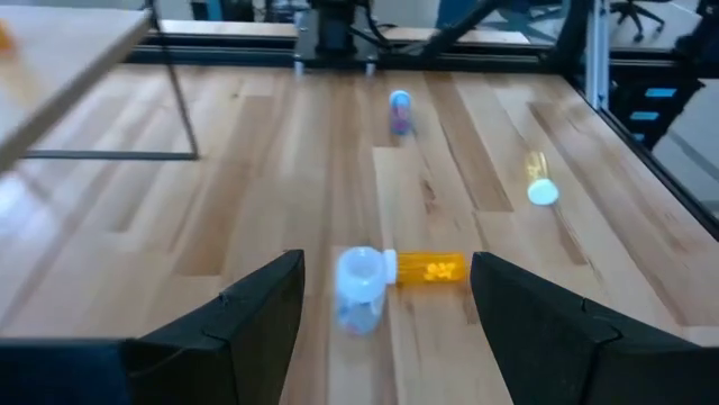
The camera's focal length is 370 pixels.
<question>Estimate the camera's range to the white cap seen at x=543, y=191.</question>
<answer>About 35.8 centimetres.</answer>
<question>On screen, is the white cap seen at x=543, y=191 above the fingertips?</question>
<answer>Yes.</answer>
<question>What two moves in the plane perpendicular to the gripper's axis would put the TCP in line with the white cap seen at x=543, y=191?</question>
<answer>Move 16.8 centimetres to the right and 5.4 centimetres down.</answer>
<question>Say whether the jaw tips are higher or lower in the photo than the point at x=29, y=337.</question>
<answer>In the photo, the jaw tips appear higher than the point at x=29, y=337.</answer>
